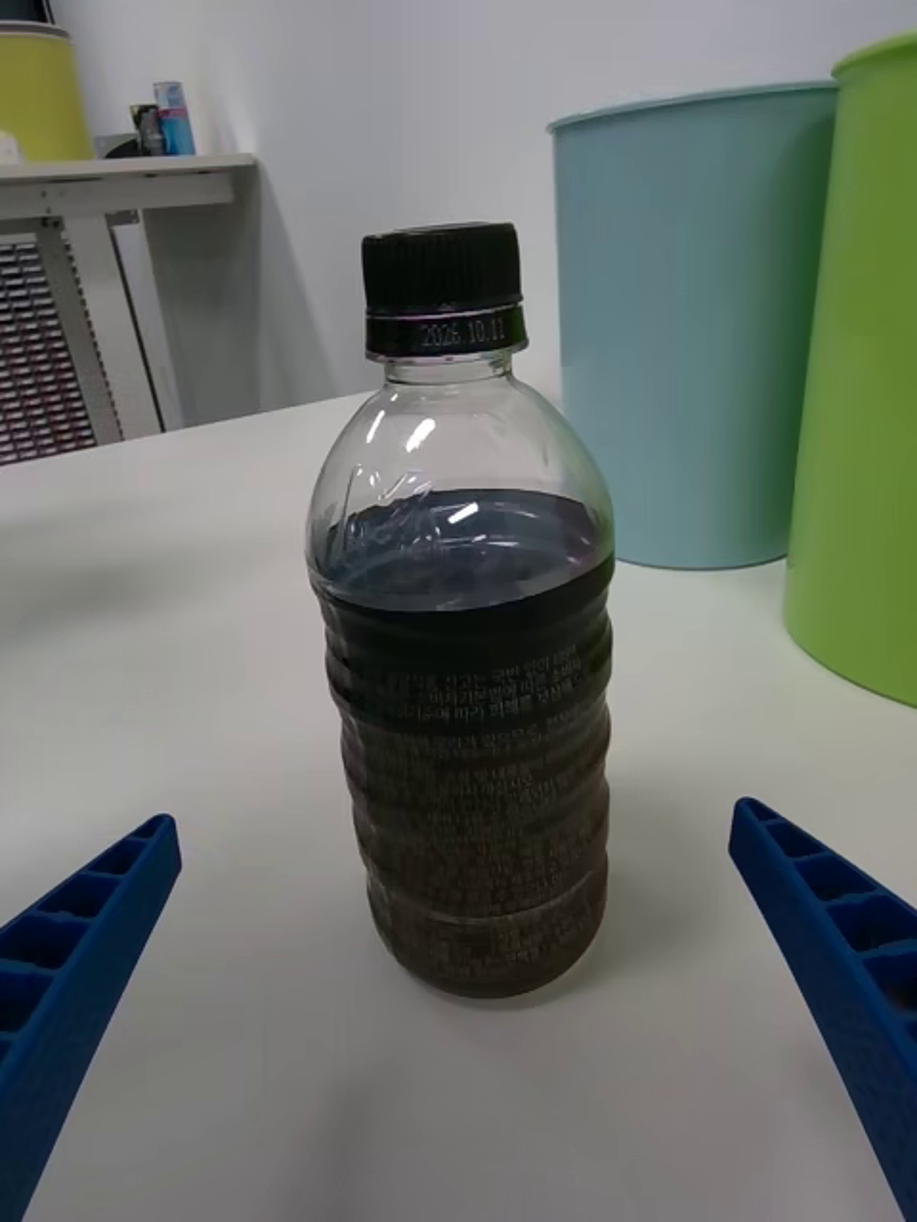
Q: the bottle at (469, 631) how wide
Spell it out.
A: Six centimetres.
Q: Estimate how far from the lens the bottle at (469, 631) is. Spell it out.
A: Fourteen centimetres.
